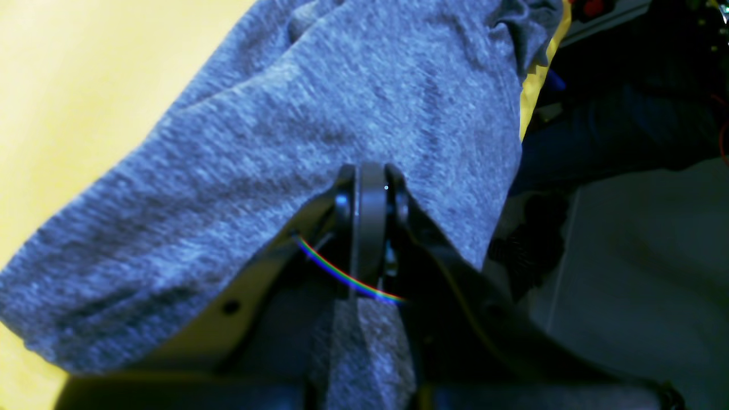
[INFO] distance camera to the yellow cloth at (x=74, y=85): 4 in.
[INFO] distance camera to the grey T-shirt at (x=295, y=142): 5 in.
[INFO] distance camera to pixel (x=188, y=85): 5 in.
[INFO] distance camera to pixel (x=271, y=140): 5 in.
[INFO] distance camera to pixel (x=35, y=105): 4 in.
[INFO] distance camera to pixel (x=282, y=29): 6 in.
